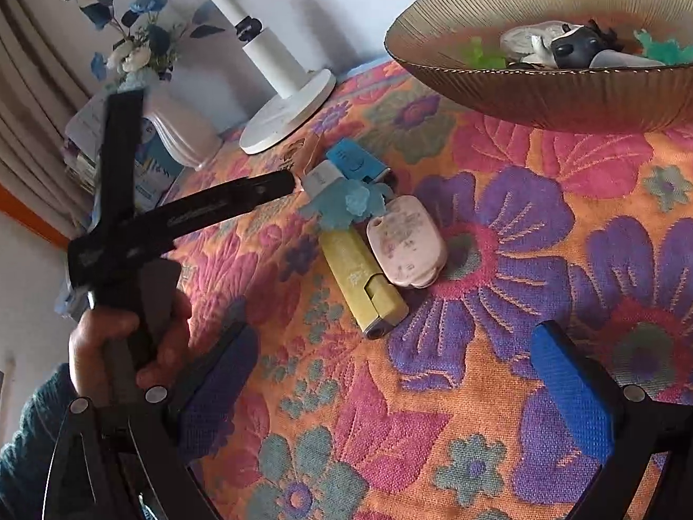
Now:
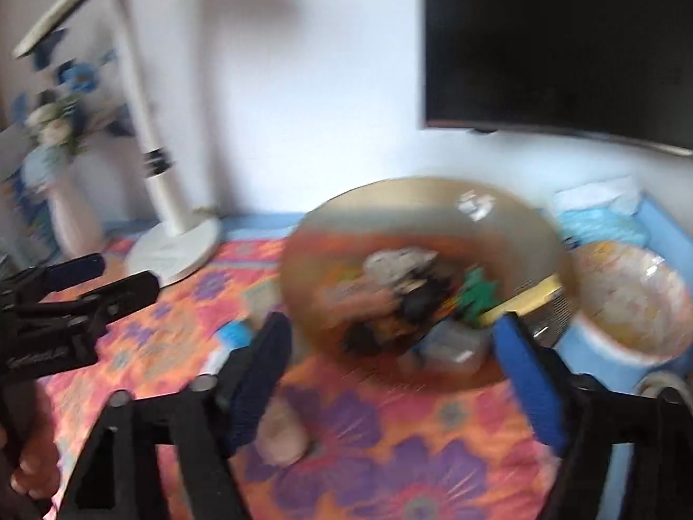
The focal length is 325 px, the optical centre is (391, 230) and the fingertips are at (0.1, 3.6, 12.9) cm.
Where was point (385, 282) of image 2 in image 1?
[535, 48]
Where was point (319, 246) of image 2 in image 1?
[446, 31]
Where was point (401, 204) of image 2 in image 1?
out of view
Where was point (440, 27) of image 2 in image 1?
out of view
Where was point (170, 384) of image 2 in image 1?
[276, 226]
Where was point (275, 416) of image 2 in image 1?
[403, 215]
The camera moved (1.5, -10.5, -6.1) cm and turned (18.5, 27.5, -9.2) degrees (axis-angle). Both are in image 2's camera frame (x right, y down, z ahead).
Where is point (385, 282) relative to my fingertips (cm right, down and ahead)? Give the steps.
In image 1: (535, 48)
Lens distortion: too large to triangulate
Depth ~ 32.7 cm
Right of the camera = (x - centre x) * depth / focal length = (385 - 391) * 32.7 / 325 = -0.6 cm
Down from the camera = (y - centre y) * depth / focal length = (282 - 230) * 32.7 / 325 = 5.2 cm
Offset = (right, down, depth) - fingertips = (-0.6, 5.2, 32.7) - (0.1, 3.6, 12.9) = (-0.7, 1.6, 19.8) cm
Between the fingers? no
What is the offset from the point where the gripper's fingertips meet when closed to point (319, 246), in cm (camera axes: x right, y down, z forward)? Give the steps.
In image 1: (446, 31)
Lens distortion: too large to triangulate
Depth ~ 33.5 cm
Right of the camera = (x - centre x) * depth / focal length = (319 - 391) * 33.5 / 325 = -7.4 cm
Down from the camera = (y - centre y) * depth / focal length = (246 - 230) * 33.5 / 325 = 1.6 cm
Offset = (right, down, depth) - fingertips = (-7.4, 1.6, 33.5) - (0.1, 3.6, 12.9) = (-7.5, -2.0, 20.6) cm
Between the fingers? no
